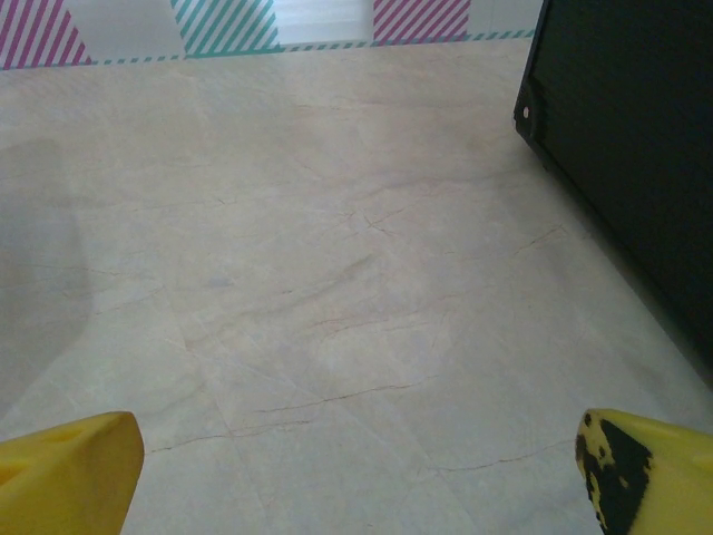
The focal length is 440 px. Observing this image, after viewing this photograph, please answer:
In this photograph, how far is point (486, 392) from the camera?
0.171 metres

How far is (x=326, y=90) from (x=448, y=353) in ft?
0.770

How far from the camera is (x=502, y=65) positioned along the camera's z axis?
34.9 cm

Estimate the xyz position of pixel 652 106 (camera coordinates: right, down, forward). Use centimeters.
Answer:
(11.4, -6.2, 16.4)

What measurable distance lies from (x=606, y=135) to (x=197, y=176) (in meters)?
0.221

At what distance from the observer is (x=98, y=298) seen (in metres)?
0.208

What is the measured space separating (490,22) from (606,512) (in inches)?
16.97

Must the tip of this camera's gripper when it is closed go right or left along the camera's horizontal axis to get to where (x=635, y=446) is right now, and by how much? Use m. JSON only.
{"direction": "right", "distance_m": 0.048}

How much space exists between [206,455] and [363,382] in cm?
6.4

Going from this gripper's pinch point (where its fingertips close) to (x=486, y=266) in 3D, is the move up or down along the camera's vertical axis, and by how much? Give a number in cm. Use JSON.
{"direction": "up", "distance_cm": 3.6}

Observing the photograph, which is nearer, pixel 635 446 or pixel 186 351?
pixel 635 446

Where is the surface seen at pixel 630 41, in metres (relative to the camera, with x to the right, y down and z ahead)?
(0.108, -0.088, 0.168)

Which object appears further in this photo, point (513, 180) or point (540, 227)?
point (513, 180)

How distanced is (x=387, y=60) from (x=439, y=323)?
0.259 m

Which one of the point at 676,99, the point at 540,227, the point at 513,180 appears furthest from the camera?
the point at 513,180

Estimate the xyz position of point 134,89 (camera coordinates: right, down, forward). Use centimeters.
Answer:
(-17.2, -14.2, 34.4)

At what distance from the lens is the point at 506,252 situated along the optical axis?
21.8 cm

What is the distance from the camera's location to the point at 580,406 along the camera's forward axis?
16.6 centimetres

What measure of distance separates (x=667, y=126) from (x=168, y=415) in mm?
217

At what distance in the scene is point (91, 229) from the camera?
0.240 meters

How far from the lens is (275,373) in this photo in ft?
0.588

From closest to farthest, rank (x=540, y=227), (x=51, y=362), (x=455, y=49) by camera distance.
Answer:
1. (x=51, y=362)
2. (x=540, y=227)
3. (x=455, y=49)

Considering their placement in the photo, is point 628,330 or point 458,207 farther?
point 458,207

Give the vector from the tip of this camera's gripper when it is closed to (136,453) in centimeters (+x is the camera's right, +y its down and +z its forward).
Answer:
(-4.8, 0.4, 0.0)

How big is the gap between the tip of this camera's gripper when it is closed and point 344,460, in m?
0.072

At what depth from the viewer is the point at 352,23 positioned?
396mm

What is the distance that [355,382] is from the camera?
17.5cm
